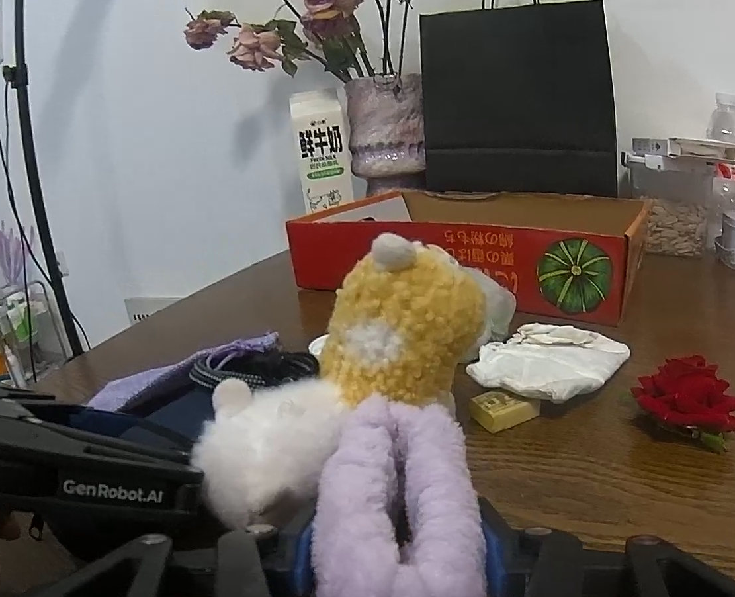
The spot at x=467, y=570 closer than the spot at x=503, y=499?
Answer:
Yes.
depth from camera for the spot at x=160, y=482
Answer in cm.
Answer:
Approximately 14.0 cm.
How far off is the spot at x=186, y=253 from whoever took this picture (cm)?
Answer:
Approximately 110.7 cm.
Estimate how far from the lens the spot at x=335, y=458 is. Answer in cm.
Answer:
Approximately 13.1 cm.
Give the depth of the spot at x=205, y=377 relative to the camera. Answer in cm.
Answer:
Approximately 25.1 cm.
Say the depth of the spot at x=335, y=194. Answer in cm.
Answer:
Approximately 68.8 cm.
